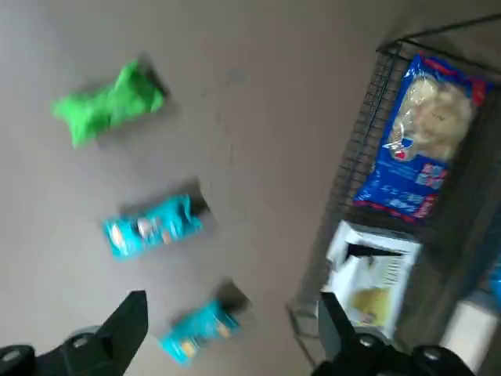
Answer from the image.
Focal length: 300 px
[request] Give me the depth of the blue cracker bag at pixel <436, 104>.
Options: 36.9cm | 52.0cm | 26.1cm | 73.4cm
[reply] 36.9cm
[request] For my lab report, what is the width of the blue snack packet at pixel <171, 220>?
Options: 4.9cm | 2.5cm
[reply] 4.9cm
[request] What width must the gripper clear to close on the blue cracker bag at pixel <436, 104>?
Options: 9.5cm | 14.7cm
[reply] 9.5cm
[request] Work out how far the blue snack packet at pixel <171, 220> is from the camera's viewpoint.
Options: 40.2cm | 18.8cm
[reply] 40.2cm
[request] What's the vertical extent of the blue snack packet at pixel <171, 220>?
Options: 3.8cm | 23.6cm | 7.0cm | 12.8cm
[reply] 3.8cm
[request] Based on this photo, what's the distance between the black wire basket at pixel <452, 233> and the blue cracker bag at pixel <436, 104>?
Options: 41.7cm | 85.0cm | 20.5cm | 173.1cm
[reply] 20.5cm
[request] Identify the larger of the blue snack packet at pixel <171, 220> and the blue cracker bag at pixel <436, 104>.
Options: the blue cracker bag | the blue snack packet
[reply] the blue cracker bag
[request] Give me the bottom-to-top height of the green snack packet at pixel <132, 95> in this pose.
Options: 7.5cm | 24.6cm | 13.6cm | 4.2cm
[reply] 4.2cm
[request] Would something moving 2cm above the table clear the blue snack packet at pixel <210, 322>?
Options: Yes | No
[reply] No
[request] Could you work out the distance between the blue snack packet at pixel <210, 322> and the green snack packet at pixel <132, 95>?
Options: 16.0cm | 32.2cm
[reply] 32.2cm
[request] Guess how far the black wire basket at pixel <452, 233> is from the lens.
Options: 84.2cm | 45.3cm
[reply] 45.3cm
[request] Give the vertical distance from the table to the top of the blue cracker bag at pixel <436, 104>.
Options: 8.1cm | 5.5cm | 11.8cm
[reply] 5.5cm
